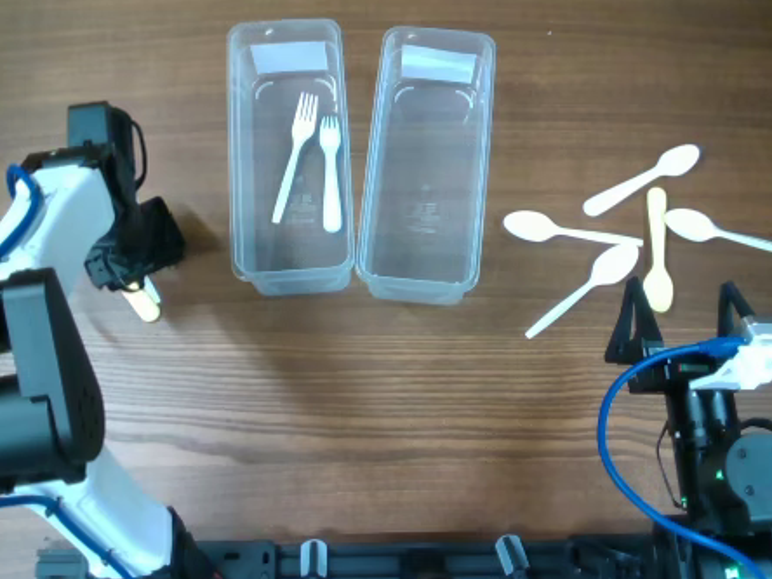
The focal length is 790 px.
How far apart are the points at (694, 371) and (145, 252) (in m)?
0.538
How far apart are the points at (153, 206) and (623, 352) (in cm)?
50.0
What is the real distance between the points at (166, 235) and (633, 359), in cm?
48.5
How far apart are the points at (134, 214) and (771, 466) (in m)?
0.582
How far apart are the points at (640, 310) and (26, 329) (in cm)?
48.9
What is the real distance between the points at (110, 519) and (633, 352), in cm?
44.1
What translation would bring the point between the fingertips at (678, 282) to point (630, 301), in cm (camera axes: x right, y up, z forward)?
-5.0, -1.7, -1.6
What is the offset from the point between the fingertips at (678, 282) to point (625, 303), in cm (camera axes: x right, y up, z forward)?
-5.4, -1.9, -1.2
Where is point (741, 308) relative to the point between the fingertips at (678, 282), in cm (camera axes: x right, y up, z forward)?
5.3, -2.4, -1.3
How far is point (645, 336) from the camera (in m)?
0.673
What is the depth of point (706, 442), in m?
0.666
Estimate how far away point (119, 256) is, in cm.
78.8
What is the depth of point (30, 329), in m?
0.469
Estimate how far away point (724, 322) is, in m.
0.751
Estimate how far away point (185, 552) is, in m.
0.699
